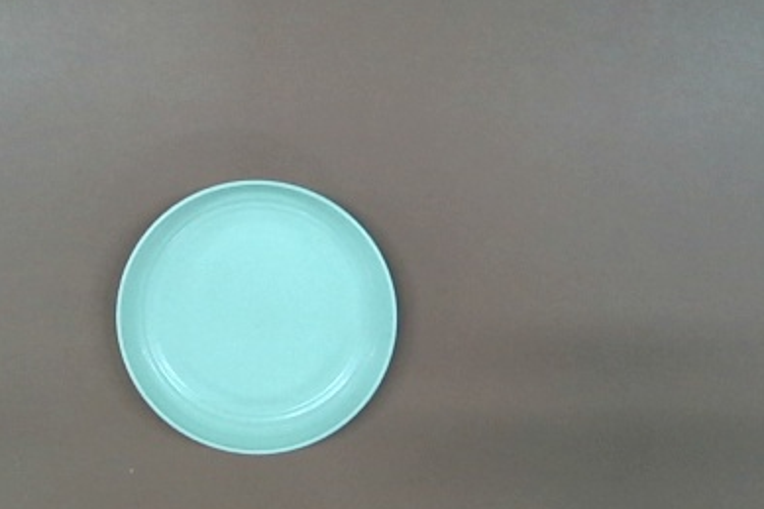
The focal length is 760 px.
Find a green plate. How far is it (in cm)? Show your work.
Position in the image: (256, 317)
Edges: (116, 318), (397, 318)
Span in the image = 397 − 116 = 281 px
Actual span ≈ 20.0 cm
Depth = focal length × actual span / span in the image = 760 × 20.0 / 281 = 54.1 cm
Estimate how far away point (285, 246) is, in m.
0.551
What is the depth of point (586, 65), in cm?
53.8
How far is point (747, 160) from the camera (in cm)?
54.6
